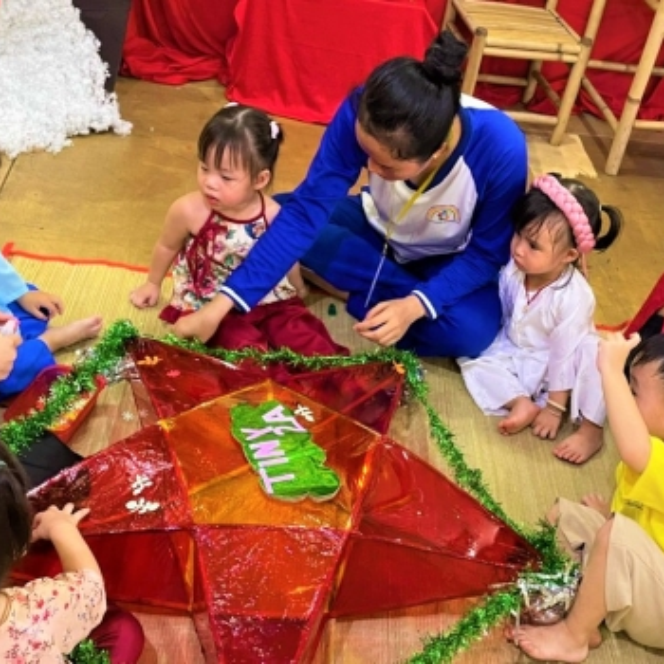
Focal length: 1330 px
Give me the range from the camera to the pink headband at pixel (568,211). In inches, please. Estimated at 95.1 in.
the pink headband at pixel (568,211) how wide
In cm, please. Something like 3.3 cm.
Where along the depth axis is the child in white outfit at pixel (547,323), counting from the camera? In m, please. Somewhere near 2.537 m.
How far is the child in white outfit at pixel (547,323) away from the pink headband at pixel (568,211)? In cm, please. My estimate is 23.7 cm.
